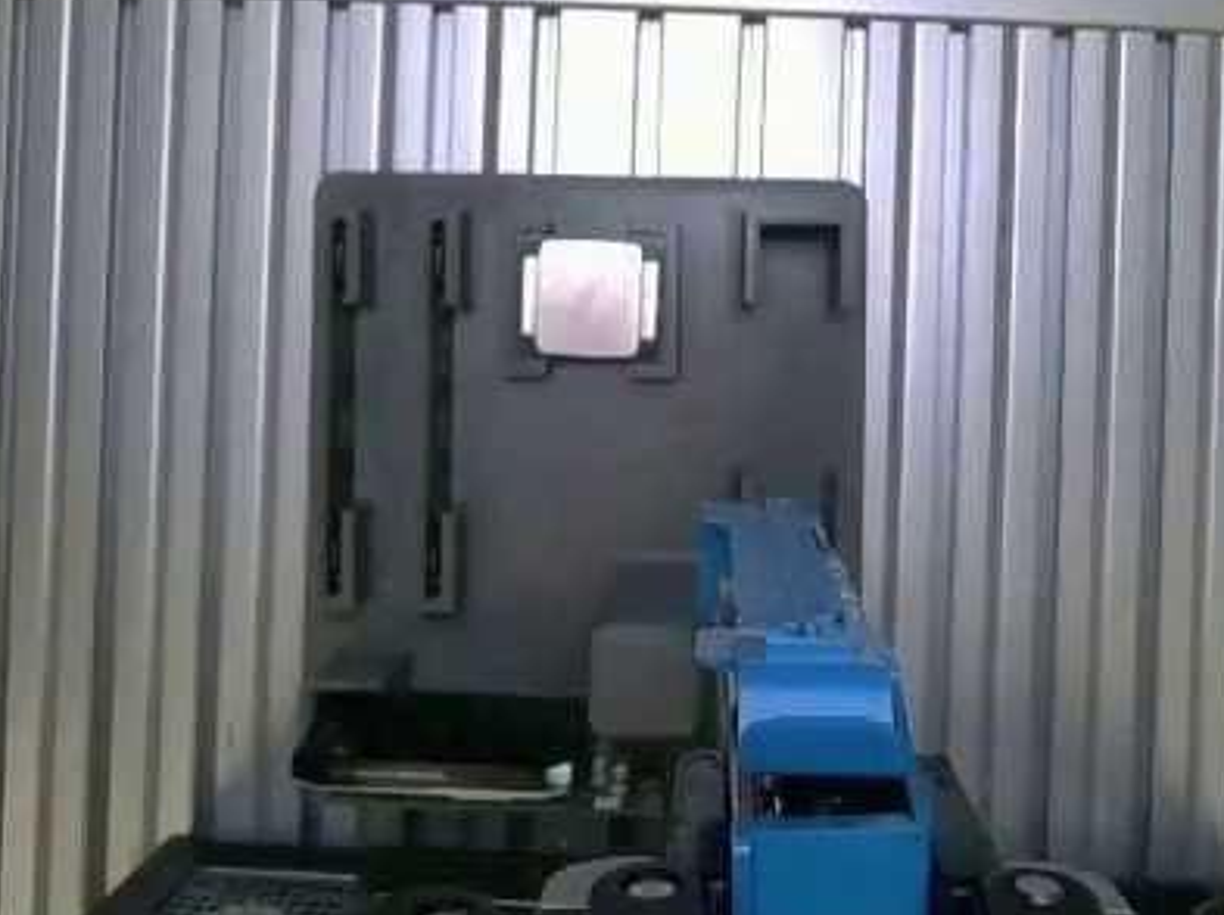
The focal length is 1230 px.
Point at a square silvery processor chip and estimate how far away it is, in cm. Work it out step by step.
Position in the image: (587, 300)
Endpoints: (524, 300), (652, 300)
Size in the image = 652 - 524 = 128 px
Real size ≈ 4.6 cm
Distance from the camera = focal length × real size / size in the image = 1230 × 4.6 / 128 = 44.2 cm
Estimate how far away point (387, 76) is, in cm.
46.8
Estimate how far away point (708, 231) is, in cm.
45.9
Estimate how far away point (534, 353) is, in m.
0.450
